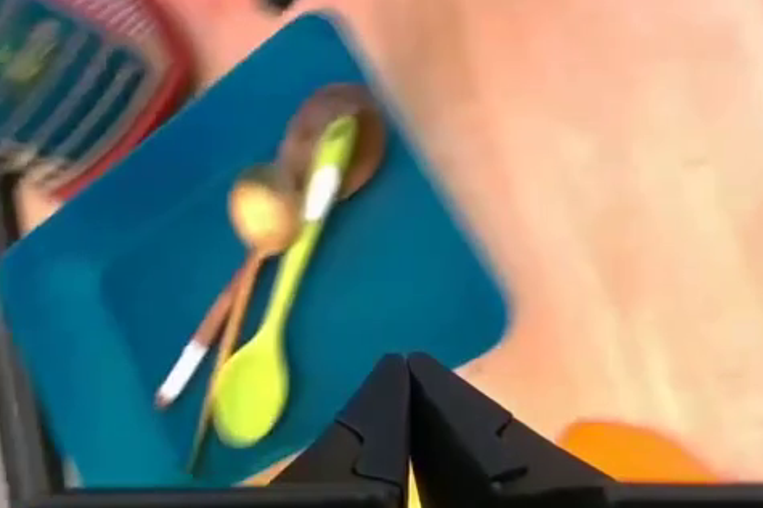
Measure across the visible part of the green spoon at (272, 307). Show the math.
Real size ≈ 19.6 cm
Endpoints: (234, 448), (321, 133)
Size in pixels = √((321 - 234)² + (448 - 133)²) = 327 px
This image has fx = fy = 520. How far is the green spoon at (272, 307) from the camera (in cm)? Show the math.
Depth = focal length · real size / size in pixels = 520 · 19.6 / 327 = 31.2 cm
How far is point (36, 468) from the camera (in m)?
0.35
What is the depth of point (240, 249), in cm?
32.8
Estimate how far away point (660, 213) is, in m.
0.26
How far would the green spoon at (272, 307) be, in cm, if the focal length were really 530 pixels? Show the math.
Depth = focal length · real size / size in pixels = 530 · 19.6 / 327 = 31.8 cm
